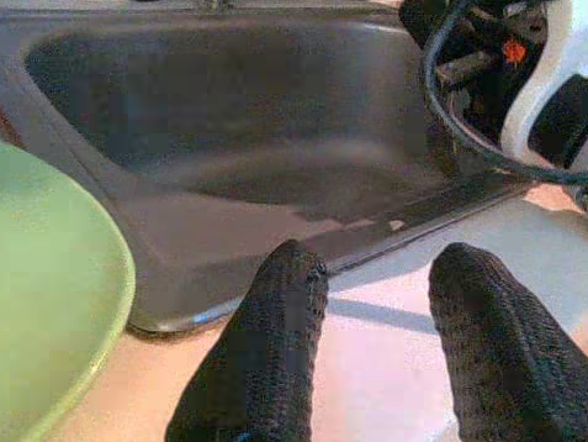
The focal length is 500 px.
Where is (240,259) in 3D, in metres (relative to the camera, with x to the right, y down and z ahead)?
(-0.020, 0.015, 0.190)

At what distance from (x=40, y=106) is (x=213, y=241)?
171 millimetres

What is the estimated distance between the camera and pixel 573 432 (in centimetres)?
5.5

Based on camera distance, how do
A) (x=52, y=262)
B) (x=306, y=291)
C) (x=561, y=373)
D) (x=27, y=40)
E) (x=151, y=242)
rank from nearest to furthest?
(x=561, y=373) < (x=306, y=291) < (x=52, y=262) < (x=151, y=242) < (x=27, y=40)

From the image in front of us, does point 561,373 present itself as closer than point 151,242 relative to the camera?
Yes

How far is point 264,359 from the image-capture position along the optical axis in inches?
2.70

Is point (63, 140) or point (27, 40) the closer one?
point (63, 140)

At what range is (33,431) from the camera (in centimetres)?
11.5

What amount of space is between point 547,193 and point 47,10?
43.8cm

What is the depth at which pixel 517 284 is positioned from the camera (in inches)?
3.17

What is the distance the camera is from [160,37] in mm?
494

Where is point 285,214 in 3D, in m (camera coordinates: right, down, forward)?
(-0.003, -0.003, 0.223)

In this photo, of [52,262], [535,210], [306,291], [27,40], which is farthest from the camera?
[27,40]

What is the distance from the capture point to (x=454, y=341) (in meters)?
0.084

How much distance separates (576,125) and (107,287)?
0.647ft

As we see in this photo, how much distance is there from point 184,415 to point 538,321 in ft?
0.169

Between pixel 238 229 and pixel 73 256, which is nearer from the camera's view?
pixel 73 256

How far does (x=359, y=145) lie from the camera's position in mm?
678

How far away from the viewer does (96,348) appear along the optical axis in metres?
0.135

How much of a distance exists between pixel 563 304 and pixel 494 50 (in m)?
0.119

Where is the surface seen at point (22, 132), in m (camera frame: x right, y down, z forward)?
(-0.138, -0.045, 0.266)

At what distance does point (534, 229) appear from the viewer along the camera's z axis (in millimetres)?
226

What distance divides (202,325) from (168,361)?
0.055 ft
